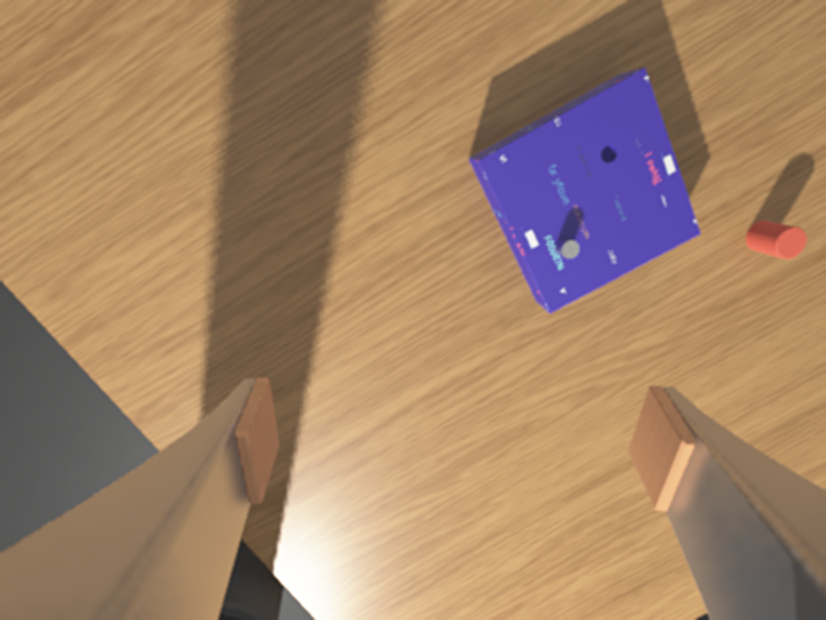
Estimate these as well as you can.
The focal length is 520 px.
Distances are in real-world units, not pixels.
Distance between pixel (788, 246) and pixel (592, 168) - 161 millimeters
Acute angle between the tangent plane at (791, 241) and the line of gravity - 90 deg
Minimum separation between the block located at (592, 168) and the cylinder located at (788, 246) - 59 millimeters
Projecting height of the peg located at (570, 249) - 13 millimeters
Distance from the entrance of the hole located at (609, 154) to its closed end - 7 millimeters
